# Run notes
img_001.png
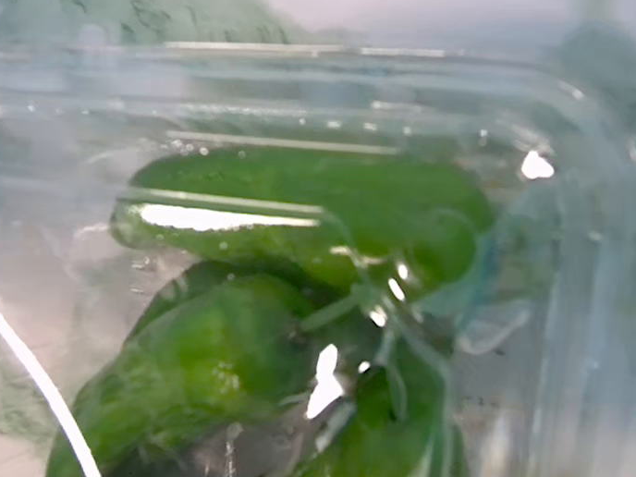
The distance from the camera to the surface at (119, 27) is 16.3 centimeters.
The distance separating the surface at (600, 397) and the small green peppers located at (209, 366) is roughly 8.0 centimeters.
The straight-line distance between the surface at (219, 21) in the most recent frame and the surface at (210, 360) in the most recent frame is 7.9 centimeters.
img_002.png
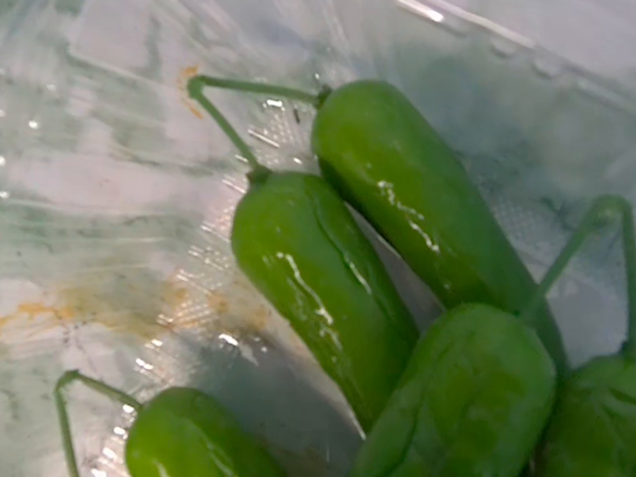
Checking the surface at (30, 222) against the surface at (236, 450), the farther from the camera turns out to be the surface at (30, 222).
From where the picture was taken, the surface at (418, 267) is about 11.8 centimeters away.
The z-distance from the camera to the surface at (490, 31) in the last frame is 13.2 centimeters.
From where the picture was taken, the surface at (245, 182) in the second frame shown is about 14.3 centimeters away.
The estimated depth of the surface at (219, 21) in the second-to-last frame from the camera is 15.3 centimeters.
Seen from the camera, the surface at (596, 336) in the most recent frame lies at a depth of 12.9 centimeters.
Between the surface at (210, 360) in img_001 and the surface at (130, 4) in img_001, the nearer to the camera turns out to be the surface at (210, 360) in img_001.
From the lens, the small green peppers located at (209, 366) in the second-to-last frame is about 12.3 centimeters away.
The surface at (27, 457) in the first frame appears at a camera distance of 17.7 centimeters.
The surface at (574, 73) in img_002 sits 12.9 centimeters from the camera.
